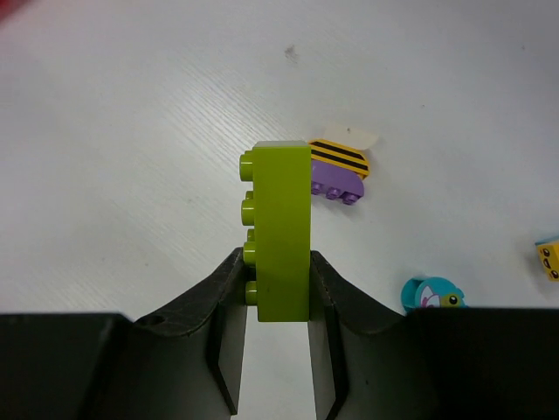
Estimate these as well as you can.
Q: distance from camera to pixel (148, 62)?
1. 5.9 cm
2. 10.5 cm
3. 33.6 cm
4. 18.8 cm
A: 3. 33.6 cm
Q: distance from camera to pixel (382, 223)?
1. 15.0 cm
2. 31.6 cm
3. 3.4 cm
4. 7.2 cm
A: 2. 31.6 cm
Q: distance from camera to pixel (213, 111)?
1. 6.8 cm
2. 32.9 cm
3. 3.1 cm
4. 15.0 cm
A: 2. 32.9 cm
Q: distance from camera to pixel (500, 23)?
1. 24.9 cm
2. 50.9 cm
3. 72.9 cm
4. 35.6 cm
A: 4. 35.6 cm
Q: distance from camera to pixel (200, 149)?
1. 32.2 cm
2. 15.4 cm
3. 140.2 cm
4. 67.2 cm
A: 1. 32.2 cm
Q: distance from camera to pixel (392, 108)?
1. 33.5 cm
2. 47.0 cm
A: 1. 33.5 cm
